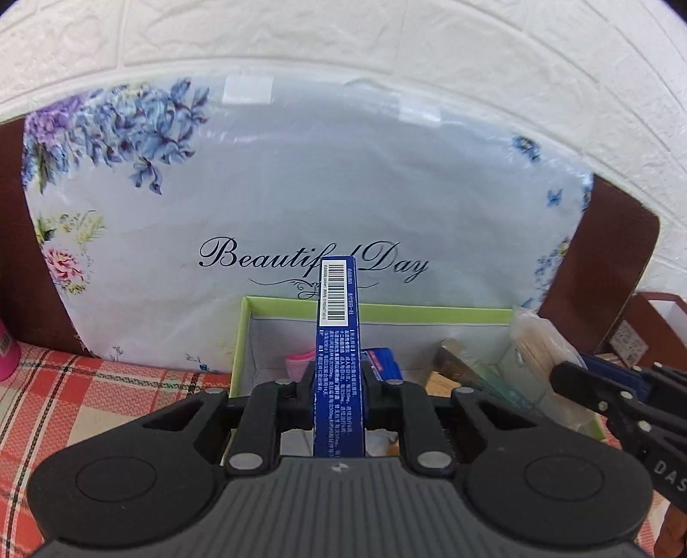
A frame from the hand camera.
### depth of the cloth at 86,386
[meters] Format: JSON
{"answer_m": 0.23}

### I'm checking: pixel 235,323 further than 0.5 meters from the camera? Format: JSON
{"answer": false}

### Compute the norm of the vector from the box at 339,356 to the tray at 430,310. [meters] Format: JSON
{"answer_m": 0.17}

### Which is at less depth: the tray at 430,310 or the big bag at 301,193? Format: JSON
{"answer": "big bag"}

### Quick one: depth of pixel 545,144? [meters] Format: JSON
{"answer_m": 0.20}

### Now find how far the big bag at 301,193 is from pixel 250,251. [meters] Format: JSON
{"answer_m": 0.06}

